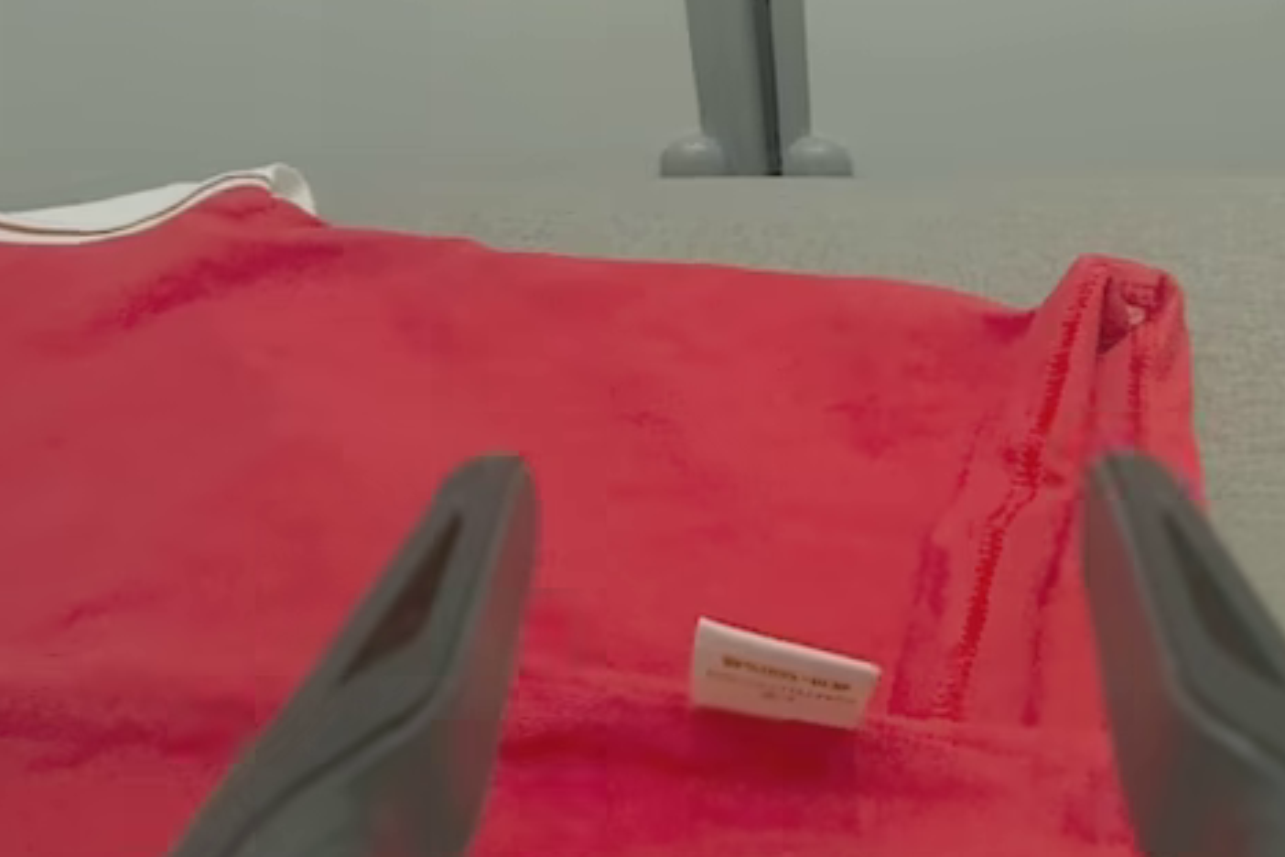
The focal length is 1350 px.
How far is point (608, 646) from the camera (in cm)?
24.2
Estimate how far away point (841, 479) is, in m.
0.282
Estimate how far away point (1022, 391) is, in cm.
29.2
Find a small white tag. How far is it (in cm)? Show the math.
Location: (775, 679)
Endpoints: (694, 659), (866, 705)
Apparent size = √((866 - 694)² + (705 - 659)²) = 178 px
True size ≈ 2.7 cm
Distance from the camera = focal length · true size / apparent size = 1350 · 2.7 / 178 = 20.5 cm
